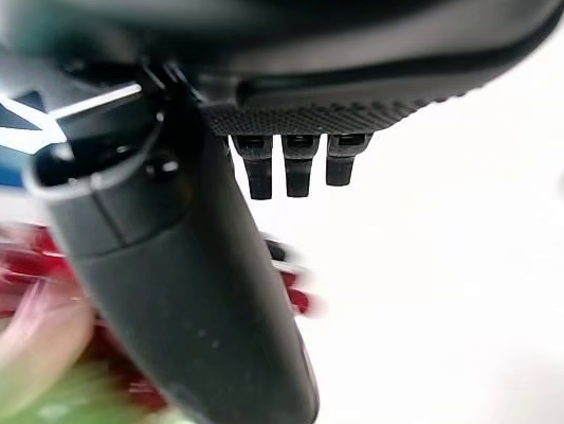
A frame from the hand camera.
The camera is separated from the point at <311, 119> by 3 inches.
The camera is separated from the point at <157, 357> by 3 inches.
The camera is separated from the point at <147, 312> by 3 inches.
